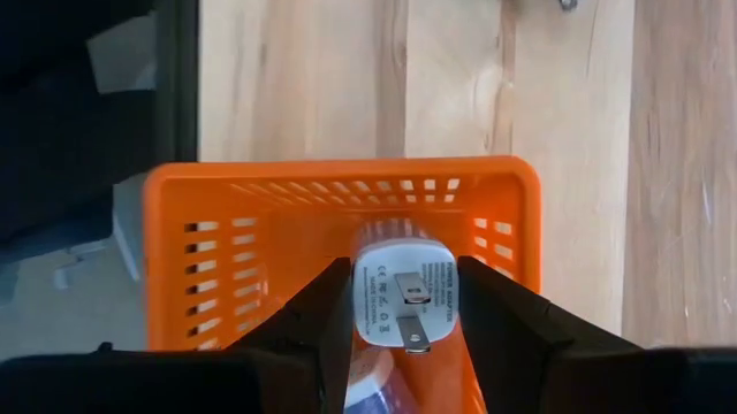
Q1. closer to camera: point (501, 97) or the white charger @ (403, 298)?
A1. That's the white charger @ (403, 298).

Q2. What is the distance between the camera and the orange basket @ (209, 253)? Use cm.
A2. Depth: 13.4 centimeters.

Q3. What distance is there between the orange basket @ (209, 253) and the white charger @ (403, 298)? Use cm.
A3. Roughly 7.4 centimeters in a straight line.

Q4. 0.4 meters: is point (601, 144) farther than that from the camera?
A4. no

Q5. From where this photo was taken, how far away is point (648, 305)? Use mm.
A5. It's about 148 millimeters away.

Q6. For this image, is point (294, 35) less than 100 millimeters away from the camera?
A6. no

